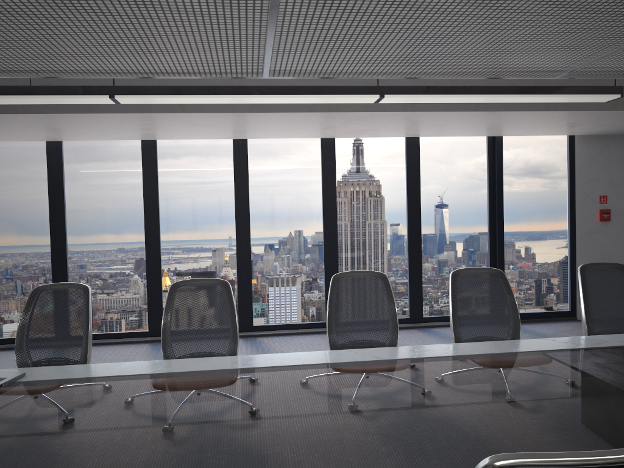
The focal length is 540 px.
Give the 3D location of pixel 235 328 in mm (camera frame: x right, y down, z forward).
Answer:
(-488, 601, 3447)

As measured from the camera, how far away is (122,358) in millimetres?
6108

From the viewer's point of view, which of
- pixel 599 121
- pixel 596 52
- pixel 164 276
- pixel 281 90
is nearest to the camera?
pixel 596 52

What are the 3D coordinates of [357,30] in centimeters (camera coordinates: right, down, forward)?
(19, -83, 221)

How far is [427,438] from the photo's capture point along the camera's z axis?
6.43ft

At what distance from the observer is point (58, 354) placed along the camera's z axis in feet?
11.1

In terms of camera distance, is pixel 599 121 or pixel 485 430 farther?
pixel 599 121

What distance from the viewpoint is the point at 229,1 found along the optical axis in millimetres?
1871

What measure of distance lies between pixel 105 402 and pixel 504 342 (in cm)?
229

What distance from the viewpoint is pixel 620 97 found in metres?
4.38

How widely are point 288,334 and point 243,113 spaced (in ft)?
10.4

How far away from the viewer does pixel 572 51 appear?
102 inches

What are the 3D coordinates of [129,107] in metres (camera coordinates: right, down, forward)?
(-1.67, -1.16, 4.95)

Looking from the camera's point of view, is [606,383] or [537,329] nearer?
[606,383]

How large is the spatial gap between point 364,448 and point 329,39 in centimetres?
164

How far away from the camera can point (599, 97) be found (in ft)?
14.3

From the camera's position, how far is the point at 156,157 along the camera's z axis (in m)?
6.88

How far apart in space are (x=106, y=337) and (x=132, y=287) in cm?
71

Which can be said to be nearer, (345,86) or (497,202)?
(345,86)

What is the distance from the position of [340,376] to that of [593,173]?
627cm

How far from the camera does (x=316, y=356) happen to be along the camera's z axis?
3110 millimetres

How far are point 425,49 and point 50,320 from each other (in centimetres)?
275

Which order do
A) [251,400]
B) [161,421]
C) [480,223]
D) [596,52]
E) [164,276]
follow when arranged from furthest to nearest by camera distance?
[480,223] → [164,276] → [596,52] → [251,400] → [161,421]
